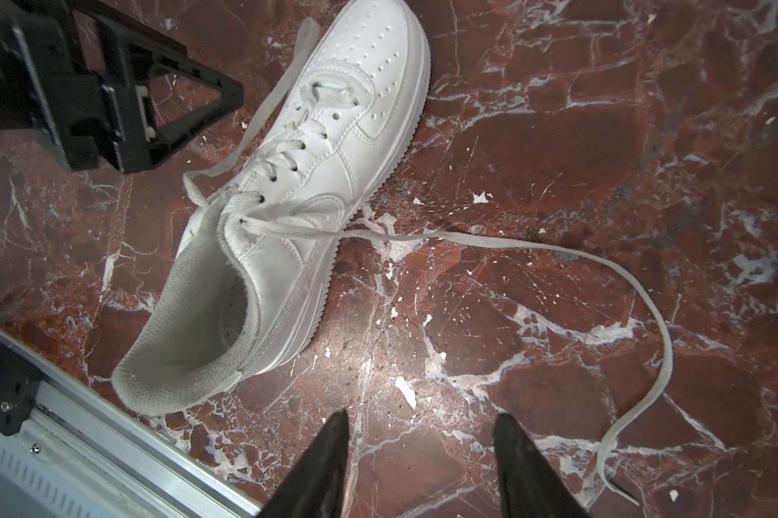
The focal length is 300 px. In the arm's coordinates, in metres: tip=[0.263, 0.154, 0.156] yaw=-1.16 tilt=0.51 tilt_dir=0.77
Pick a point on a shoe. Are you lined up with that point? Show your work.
Shoe: pixel (300, 193)
Spot straight below the gripper: (451, 323)
Error right in the image ≈ -0.082 m
Error up in the image ≈ 0.085 m
Image right, in the arm's axes = (cos(yaw), sin(yaw)) = (cos(-1.16), sin(-1.16)) = (0.399, -0.917)
Image up, in the arm's axes = (-sin(yaw), cos(yaw)) = (0.917, 0.399)
Move = error right × image right + error up × image up = -0.082 × (0.399, -0.917) + 0.085 × (0.917, 0.399) = (0.045, 0.109) m
Goal = tip + move = (0.263, 0.154) + (0.045, 0.109) = (0.308, 0.263) m
Distance to move = √(0.045² + 0.109²) = 0.118 m
Lined up (within 0.02 m)? 0.118 ≥ 0.02, so no
